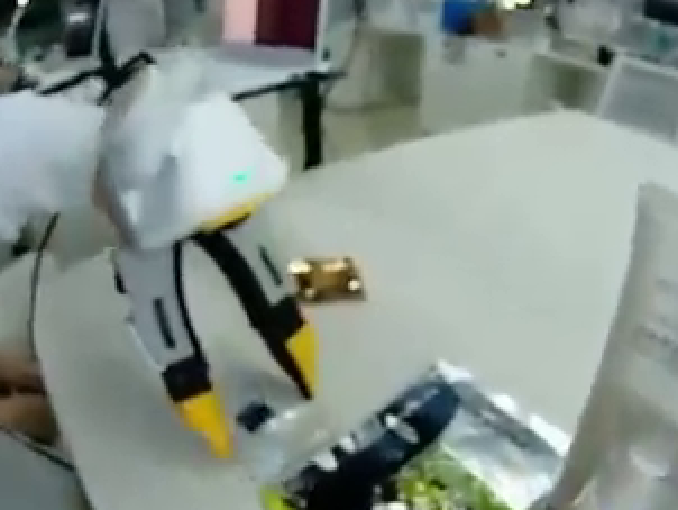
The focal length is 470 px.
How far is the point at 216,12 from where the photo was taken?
0.847 m

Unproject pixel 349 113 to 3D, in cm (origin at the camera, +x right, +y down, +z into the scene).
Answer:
(6.5, -114.9, 373.0)

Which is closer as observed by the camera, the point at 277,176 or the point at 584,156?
the point at 277,176

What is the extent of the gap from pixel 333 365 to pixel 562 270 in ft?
0.810

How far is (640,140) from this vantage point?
86.7cm

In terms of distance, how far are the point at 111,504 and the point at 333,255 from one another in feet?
0.974

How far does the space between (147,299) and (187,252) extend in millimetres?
257

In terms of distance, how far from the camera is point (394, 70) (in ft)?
11.571

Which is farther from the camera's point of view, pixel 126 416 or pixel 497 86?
pixel 497 86

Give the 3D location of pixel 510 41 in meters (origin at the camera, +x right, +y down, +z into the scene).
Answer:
(0.983, -1.332, 2.544)

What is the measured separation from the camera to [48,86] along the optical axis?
110.8cm

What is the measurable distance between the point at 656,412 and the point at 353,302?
27.8 centimetres

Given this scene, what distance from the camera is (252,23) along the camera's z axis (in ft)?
2.456

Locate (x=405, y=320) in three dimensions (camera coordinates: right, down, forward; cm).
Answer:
(5.2, 5.0, 36.5)

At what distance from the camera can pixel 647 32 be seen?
332.7cm

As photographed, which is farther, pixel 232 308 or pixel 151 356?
pixel 232 308

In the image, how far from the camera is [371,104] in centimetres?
384.0

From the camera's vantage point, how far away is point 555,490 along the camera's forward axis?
180 millimetres

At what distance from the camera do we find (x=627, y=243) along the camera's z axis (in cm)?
47.0

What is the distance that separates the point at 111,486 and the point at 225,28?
2.724 ft

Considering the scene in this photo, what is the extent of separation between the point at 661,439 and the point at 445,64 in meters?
3.087

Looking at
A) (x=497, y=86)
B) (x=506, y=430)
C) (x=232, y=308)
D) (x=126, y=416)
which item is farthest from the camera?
(x=497, y=86)

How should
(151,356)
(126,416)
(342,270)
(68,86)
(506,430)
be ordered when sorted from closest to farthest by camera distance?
1. (151,356)
2. (506,430)
3. (126,416)
4. (342,270)
5. (68,86)
